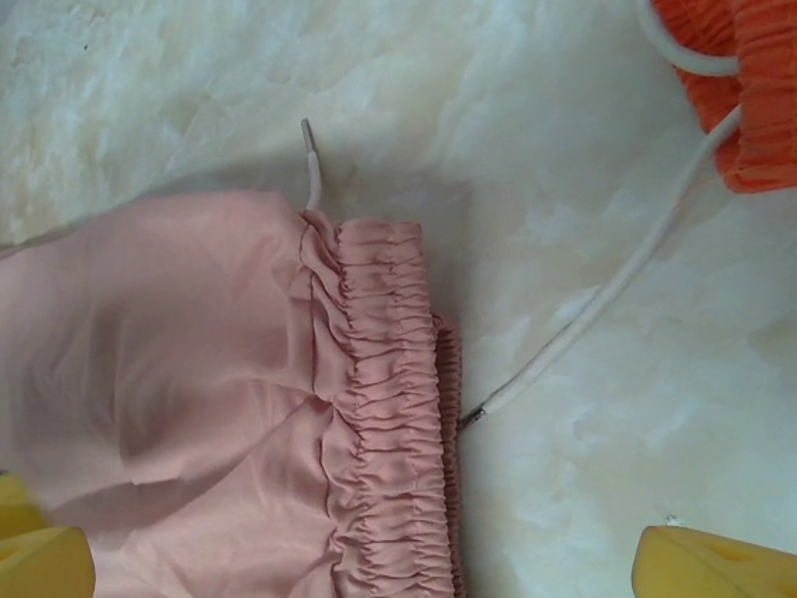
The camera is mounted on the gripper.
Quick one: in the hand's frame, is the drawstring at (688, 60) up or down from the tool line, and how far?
up by 3.0 inches
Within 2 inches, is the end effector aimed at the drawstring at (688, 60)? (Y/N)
N
